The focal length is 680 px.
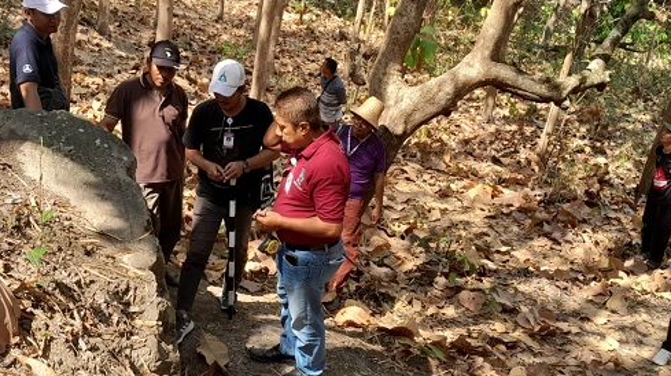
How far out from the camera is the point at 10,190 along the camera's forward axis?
3819 mm

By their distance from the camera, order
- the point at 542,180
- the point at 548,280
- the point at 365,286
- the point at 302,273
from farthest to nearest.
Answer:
the point at 542,180
the point at 548,280
the point at 365,286
the point at 302,273

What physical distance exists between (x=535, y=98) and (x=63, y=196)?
14.2 feet

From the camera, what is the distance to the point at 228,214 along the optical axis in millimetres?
4806

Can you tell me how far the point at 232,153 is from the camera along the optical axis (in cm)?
472

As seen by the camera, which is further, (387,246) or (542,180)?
(542,180)

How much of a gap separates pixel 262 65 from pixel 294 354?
5.02m

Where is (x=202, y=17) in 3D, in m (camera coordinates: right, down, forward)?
(-3.68, -4.72, 18.49)

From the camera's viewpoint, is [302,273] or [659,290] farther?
[659,290]

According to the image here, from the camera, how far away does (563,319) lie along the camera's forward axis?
24.4ft

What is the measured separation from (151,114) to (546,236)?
21.1 ft

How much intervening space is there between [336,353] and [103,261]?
2.09 m

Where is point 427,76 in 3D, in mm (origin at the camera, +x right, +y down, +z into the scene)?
(2302, -2811, 17052)

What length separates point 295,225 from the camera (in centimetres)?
399

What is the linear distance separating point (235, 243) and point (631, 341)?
15.0 feet

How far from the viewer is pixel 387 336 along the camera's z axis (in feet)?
19.2

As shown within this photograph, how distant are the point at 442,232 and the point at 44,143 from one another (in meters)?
5.59

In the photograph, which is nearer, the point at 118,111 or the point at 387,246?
the point at 118,111

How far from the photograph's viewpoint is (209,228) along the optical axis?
473 centimetres

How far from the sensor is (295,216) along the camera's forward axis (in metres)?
4.08

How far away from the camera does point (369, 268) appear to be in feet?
23.9

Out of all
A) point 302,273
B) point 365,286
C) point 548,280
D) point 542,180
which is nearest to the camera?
point 302,273

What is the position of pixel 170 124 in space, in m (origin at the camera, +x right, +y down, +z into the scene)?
(-1.17, -0.45, 4.77)
